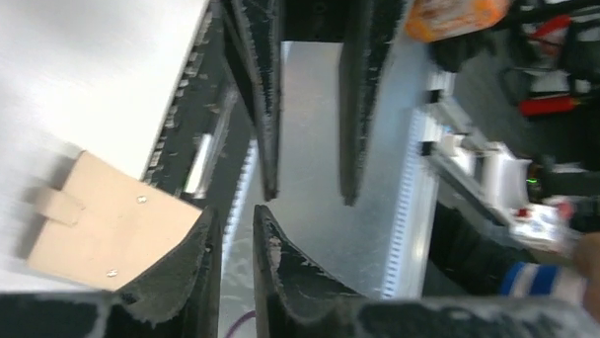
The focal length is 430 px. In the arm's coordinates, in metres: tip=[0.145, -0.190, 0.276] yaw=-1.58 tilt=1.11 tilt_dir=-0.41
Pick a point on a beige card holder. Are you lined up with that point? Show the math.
Beige card holder: pixel (117, 222)
Going straight down, the gripper lands at: (43, 205)
Offset right in the picture ≈ 0.067 m
Offset up in the picture ≈ -0.017 m
Picture right, in the arm's axes = (cos(yaw), sin(yaw)) = (cos(-1.58), sin(-1.58)) = (-0.009, -1.000)
Picture up, in the arm's axes = (-sin(yaw), cos(yaw)) = (1.000, -0.009)
Move = offset right × picture right + offset up × picture up = 0.067 × (-0.009, -1.000) + (-0.017) × (1.000, -0.009) = (-0.018, -0.067) m
Target = tip + move = (0.145, -0.190) + (-0.018, -0.067) = (0.127, -0.257) m
Length of the move = √((-0.018)² + (-0.067)²) = 0.069 m
Lined up (within 0.02 m)? 0.069 ≥ 0.02, so no
